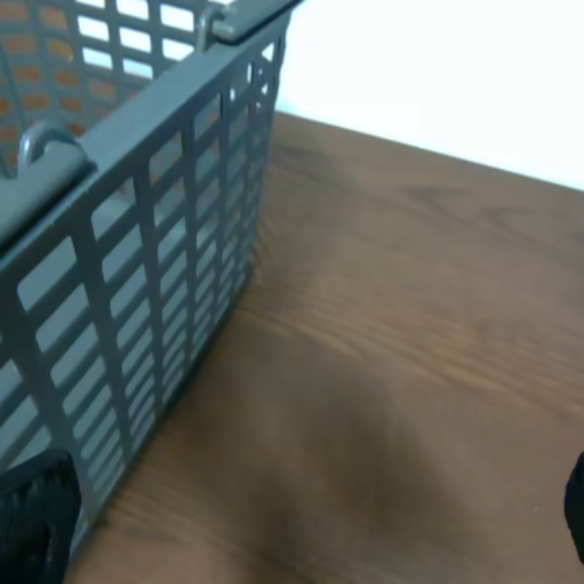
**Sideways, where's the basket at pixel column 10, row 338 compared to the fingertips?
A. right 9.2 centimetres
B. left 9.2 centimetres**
B

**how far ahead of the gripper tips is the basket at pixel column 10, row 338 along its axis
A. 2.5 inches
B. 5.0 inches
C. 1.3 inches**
A

